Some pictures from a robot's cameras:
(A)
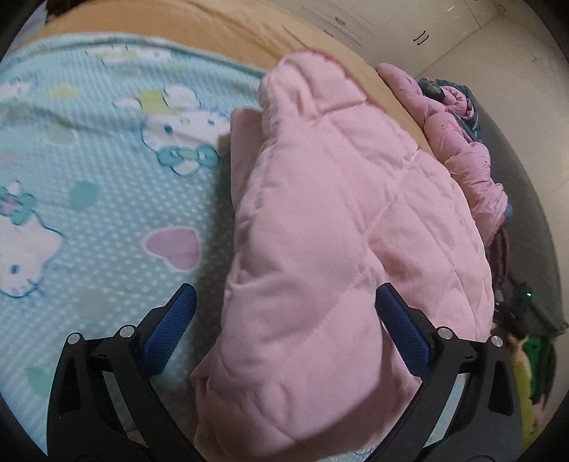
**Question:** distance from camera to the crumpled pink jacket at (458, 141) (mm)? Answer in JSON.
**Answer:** {"value_mm": 786}

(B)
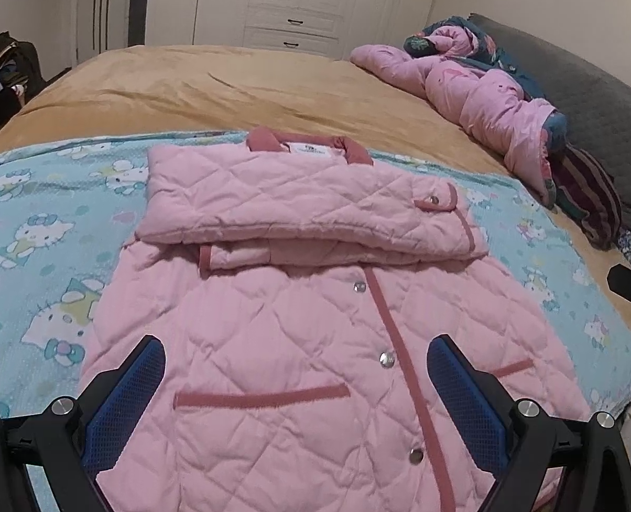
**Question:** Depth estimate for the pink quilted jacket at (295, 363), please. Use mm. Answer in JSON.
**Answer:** {"value_mm": 271}

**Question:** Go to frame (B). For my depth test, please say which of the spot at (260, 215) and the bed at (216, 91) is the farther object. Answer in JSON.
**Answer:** {"value": "bed at (216, 91)"}

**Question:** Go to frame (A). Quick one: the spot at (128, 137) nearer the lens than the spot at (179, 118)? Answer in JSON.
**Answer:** {"value": true}

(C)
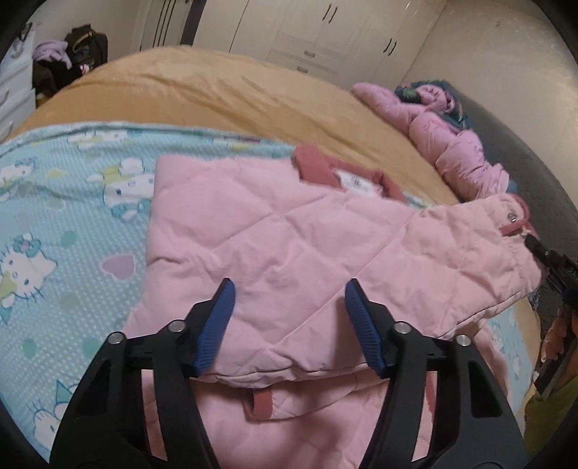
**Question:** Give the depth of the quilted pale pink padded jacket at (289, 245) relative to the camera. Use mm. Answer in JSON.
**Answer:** {"value_mm": 149}

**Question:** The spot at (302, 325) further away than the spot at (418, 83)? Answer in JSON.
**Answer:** {"value": false}

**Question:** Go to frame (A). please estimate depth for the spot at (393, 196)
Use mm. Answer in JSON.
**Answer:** {"value_mm": 142}

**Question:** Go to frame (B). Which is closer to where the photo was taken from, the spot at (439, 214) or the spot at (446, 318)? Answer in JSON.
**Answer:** {"value": "spot at (446, 318)"}

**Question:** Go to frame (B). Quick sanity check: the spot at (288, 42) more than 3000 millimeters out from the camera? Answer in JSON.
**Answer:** {"value": false}

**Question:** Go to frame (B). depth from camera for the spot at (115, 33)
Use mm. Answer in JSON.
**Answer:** {"value_mm": 1907}

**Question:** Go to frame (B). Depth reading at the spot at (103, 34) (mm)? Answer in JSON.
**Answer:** {"value_mm": 1911}

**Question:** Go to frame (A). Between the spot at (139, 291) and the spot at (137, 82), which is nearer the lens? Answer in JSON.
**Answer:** {"value": "spot at (139, 291)"}

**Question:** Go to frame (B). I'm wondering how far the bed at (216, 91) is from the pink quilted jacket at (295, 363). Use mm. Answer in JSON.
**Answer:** {"value_mm": 828}

